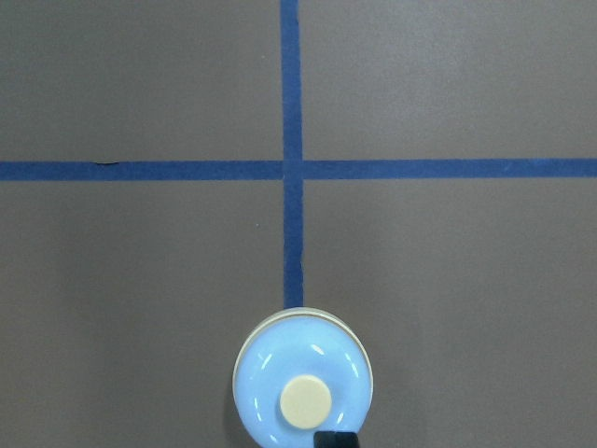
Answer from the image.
1. Which one is less deep in the scene, the bell at (303, 385) or the point at (35, 243)?
The bell at (303, 385).
2. How far away does the point at (592, 30) sit from the point where this was shot in mm? Spell it out.
Two hundred twenty-one millimetres.
3. How far into the scene is the point at (322, 161), counting from the camera in mm? Spell it out.
Two hundred fifteen millimetres.
4. The point at (229, 57) is how far from the camera in mm? Spell it out.
Two hundred twenty millimetres.
5. the depth at the point at (109, 184) in mm? Spell it out.
Two hundred fifteen millimetres.
